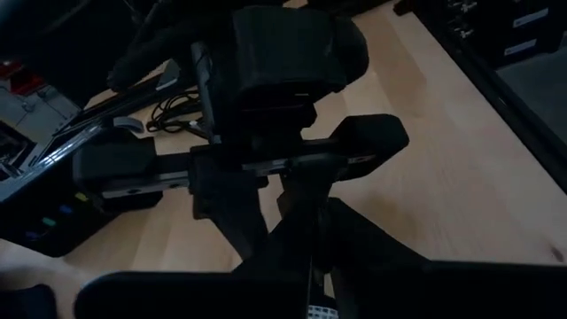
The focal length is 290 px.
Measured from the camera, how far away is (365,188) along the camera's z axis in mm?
250

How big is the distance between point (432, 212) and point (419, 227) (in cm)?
1.6

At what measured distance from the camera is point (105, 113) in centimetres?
59.7

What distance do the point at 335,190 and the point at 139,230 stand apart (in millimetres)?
240

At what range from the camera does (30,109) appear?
3185 millimetres

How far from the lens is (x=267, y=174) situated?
0.173 metres

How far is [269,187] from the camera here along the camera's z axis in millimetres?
297

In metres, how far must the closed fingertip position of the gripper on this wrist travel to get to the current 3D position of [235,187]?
0.050

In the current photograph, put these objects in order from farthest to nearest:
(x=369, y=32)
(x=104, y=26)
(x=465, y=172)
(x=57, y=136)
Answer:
(x=104, y=26), (x=57, y=136), (x=369, y=32), (x=465, y=172)

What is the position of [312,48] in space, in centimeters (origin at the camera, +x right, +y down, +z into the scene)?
(1.1, -4.9, 12.2)

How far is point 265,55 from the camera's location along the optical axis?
0.379ft

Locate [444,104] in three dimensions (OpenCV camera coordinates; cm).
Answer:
(15.1, -5.5, 27.1)

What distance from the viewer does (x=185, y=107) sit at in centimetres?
46.3

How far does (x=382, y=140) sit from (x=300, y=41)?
85 mm

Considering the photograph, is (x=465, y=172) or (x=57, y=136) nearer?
(x=465, y=172)

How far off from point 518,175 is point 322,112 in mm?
194

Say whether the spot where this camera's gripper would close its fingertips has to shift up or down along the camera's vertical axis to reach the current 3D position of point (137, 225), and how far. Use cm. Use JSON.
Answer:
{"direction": "down", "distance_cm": 5.9}

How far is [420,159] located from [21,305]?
44.1cm

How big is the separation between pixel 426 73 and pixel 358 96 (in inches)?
2.94

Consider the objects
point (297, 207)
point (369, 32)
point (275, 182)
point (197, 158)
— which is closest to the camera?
point (297, 207)

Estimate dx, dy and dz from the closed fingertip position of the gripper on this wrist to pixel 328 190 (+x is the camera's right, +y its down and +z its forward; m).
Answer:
(0.015, -0.002, 0.058)

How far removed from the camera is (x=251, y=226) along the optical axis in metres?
0.148

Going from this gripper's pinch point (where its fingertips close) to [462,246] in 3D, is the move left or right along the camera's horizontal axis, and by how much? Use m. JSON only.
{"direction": "right", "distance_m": 0.109}

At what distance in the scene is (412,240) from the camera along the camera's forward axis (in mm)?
207

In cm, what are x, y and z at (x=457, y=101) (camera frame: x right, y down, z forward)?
(16.1, -5.7, 26.7)

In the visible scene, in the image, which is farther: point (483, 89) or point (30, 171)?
point (30, 171)

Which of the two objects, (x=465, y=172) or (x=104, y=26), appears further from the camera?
(x=104, y=26)
